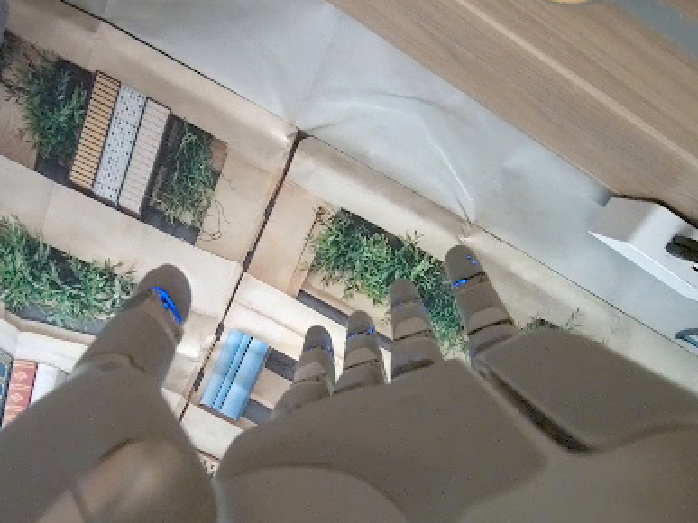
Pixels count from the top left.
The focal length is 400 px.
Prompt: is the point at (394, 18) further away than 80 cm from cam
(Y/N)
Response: N

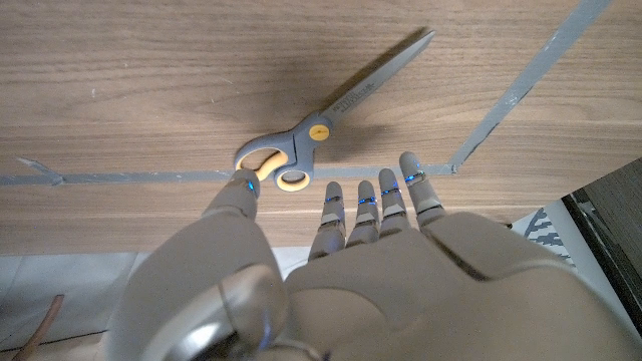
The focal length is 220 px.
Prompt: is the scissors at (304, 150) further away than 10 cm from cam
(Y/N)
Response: Y

